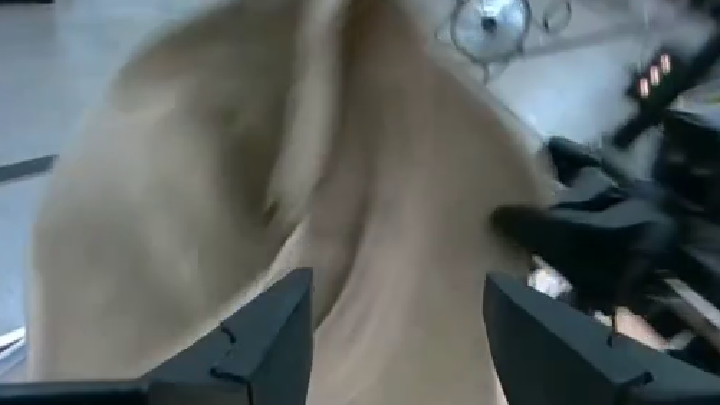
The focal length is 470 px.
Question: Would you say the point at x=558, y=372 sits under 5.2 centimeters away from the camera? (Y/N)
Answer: N.

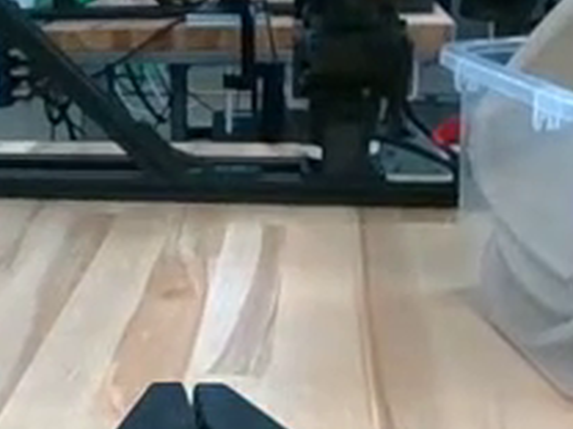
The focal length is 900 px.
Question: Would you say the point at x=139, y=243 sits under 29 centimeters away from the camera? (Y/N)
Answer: N.

